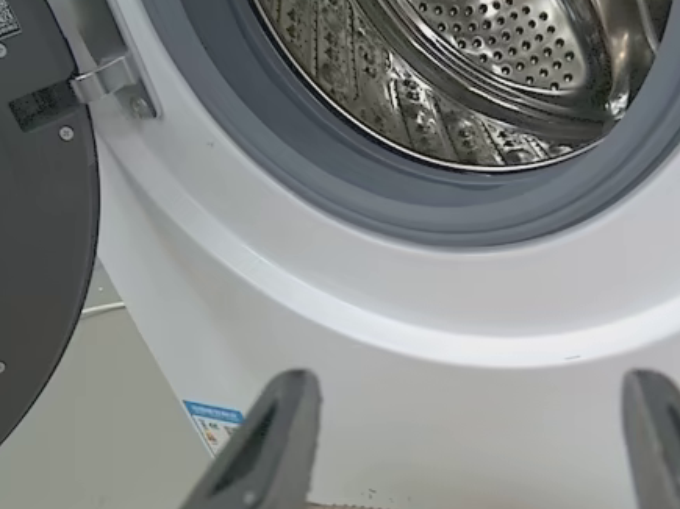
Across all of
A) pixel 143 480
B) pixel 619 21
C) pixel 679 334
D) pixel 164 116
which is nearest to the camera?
pixel 679 334

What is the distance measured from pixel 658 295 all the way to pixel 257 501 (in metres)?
0.39

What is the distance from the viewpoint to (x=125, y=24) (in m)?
0.52

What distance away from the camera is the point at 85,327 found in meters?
1.23

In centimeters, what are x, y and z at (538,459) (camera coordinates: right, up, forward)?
(13.9, -14.5, 52.7)

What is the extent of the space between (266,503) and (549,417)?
0.44 meters

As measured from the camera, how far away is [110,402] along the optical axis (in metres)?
1.03

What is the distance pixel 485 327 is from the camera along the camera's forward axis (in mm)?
502

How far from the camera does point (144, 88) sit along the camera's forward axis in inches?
21.16

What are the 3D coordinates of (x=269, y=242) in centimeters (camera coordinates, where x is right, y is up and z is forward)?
(-4.9, 0.7, 56.3)

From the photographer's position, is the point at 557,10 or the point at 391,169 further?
the point at 557,10

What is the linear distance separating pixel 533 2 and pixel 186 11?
0.40 m

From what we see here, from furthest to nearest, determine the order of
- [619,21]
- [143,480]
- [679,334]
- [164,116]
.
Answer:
[143,480] > [619,21] > [164,116] > [679,334]

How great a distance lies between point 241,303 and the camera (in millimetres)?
587

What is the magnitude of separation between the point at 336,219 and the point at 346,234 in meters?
0.01

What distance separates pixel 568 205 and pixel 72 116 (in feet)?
1.00

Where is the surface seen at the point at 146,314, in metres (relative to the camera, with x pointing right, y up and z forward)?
(-0.155, -0.050, 0.655)

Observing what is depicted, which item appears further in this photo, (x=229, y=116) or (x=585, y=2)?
(x=585, y=2)

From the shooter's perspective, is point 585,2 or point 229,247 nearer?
point 229,247

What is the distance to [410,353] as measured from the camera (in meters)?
0.53

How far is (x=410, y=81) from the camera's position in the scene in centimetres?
80.2

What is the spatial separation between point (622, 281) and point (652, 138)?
9.1 centimetres

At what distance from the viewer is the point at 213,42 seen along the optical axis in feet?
1.67
